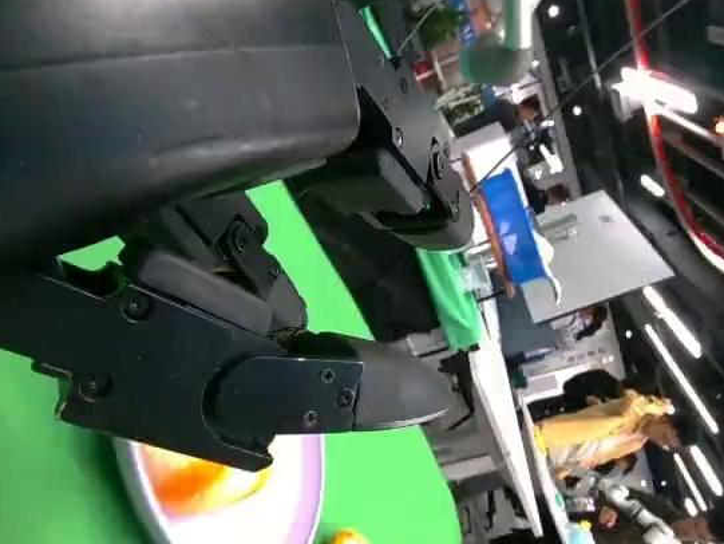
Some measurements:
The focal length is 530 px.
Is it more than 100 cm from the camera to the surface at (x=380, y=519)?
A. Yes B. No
B

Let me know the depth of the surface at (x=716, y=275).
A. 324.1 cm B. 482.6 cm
B

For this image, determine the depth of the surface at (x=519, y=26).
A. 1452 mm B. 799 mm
A

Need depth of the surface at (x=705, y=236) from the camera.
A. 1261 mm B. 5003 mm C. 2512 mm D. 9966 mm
B

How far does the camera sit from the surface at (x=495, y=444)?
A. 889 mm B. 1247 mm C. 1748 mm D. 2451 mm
B

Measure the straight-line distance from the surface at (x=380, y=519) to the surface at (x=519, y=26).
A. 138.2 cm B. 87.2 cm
A

